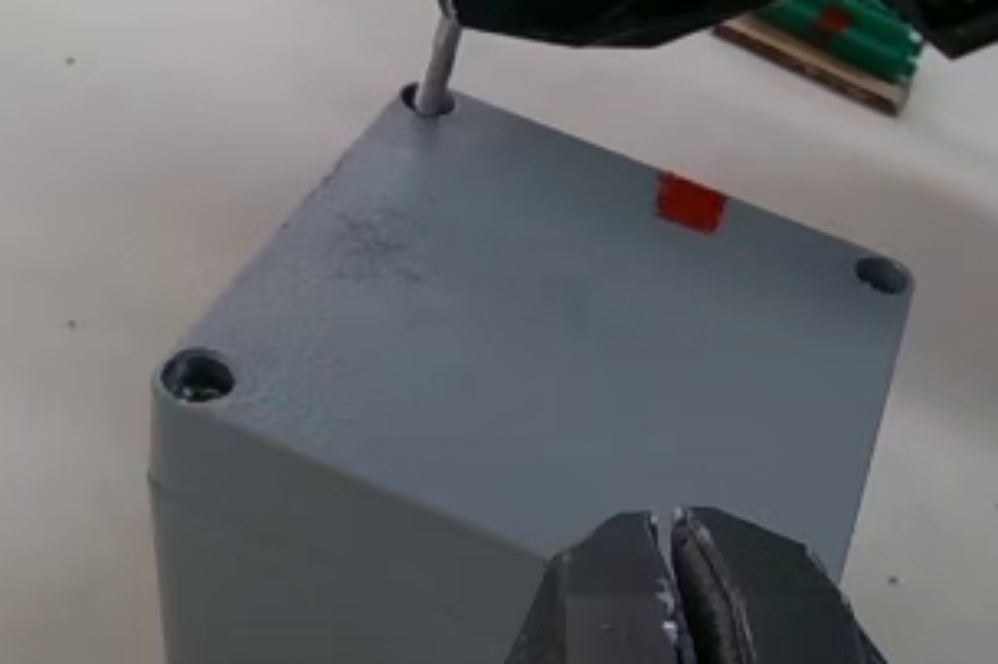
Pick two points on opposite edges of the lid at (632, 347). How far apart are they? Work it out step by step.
Physical size: about 7.7 cm
Edge pixels: (241, 278), (885, 392)
Size in the image = sqrt((885 - 241)^2 + (392 - 278)^2) = 654 px
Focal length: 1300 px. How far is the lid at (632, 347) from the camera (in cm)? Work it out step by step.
Depth = focal length * physical size / size in the image = 1300 * 7.7 / 654 = 15.3 cm
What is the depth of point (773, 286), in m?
0.162
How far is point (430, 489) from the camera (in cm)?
13.3
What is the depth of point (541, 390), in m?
0.145
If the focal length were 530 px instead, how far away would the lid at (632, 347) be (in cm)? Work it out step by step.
Depth = focal length * physical size / size in the image = 530 * 7.7 / 654 = 6.2 cm
